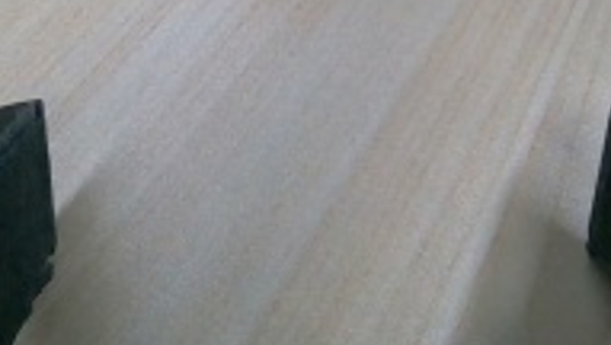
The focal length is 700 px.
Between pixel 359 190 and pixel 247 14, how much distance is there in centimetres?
3.7

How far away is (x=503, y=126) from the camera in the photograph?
0.114 metres

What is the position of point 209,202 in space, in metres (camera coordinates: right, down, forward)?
(-0.015, 0.004, 0.106)

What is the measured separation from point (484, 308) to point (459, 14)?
0.051m

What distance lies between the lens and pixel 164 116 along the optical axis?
0.365ft

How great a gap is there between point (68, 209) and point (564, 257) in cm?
7.4

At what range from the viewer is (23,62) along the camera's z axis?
11.3cm

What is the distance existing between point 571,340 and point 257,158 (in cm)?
5.2

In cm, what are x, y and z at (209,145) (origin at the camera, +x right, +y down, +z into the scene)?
(-1.5, -0.4, 11.0)

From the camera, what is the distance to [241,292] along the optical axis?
0.332ft

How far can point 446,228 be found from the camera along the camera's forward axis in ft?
0.351

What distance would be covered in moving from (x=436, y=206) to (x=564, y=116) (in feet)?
0.090

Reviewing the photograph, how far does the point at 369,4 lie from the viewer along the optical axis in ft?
0.400

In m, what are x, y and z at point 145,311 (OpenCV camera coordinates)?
(-0.023, 0.019, 0.099)

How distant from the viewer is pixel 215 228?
10.5 centimetres

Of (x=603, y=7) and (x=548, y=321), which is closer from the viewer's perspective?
(x=548, y=321)

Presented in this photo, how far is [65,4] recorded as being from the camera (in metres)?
0.118

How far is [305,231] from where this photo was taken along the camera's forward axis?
10.5 cm

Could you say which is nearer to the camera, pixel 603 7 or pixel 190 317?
pixel 190 317
